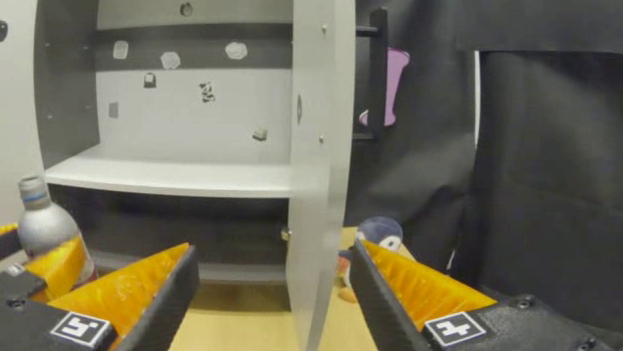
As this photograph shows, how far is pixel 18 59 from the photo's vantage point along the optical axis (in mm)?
313

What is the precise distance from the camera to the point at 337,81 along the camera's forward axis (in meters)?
0.203

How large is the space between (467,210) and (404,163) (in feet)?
1.043

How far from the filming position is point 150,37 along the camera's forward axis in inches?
23.50

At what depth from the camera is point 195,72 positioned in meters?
0.649

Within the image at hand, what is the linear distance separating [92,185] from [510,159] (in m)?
1.038

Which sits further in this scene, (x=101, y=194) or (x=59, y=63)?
(x=101, y=194)

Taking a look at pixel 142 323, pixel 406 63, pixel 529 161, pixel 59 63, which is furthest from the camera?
pixel 406 63

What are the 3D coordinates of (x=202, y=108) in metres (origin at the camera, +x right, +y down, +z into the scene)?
(-0.249, -0.169, 0.683)

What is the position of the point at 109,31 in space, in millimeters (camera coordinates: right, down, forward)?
(-474, -370, 567)

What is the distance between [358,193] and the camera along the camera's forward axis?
111.7 cm

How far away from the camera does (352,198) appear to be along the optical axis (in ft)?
3.674

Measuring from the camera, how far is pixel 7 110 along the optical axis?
0.314 m

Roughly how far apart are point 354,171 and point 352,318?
0.582m

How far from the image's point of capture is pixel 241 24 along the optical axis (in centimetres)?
62.6

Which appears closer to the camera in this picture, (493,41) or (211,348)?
(211,348)

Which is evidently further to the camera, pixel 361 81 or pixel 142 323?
pixel 361 81

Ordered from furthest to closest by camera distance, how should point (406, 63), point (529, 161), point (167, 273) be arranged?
point (406, 63), point (529, 161), point (167, 273)

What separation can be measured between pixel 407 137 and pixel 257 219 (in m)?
0.607

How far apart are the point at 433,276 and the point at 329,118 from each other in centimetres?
14.3

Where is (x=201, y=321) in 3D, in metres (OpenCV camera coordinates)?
(-0.216, 0.363, 0.587)

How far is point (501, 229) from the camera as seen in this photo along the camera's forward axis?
0.860 m

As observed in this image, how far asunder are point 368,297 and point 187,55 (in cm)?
68.9
